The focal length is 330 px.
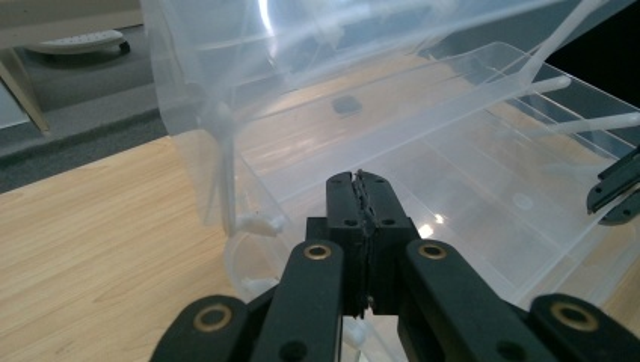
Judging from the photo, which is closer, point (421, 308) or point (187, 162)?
point (421, 308)

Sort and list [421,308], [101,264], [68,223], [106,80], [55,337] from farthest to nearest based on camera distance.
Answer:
[106,80], [68,223], [101,264], [55,337], [421,308]

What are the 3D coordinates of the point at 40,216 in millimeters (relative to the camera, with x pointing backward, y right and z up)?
(-344, -297, -37)

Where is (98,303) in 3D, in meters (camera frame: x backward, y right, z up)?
(-0.290, -0.197, -0.110)

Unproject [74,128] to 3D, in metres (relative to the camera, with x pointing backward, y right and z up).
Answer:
(-1.224, -0.925, 0.197)

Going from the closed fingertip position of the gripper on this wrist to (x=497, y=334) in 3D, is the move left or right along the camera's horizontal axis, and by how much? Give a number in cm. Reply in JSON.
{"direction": "right", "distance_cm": 1.8}

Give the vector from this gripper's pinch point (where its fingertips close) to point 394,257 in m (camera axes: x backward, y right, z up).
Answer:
(0.033, 0.009, -0.011)

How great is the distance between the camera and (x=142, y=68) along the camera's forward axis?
1.532 m

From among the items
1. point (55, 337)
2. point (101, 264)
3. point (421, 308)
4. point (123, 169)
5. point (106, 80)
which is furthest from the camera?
point (106, 80)

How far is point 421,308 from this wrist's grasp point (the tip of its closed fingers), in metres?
0.053

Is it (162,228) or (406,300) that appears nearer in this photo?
(406,300)

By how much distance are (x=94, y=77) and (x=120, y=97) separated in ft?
0.703

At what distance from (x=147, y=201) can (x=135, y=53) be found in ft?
5.217

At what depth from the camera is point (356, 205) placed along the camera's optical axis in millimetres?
93

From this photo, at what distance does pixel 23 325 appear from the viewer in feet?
0.898

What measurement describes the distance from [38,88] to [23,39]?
0.377 m

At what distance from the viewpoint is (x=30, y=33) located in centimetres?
106.6

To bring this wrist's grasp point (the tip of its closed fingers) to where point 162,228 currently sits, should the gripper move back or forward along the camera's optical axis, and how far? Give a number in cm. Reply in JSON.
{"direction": "forward", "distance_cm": 23.3}

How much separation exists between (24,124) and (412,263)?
5.265 ft

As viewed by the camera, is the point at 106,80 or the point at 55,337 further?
the point at 106,80

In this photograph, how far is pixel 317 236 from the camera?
0.089 m

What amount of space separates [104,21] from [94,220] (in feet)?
4.084

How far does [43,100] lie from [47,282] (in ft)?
4.615

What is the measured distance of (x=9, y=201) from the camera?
353 millimetres

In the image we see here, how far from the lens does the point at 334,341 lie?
0.165ft

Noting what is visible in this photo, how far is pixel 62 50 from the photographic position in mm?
1477

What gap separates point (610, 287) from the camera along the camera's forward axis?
338mm
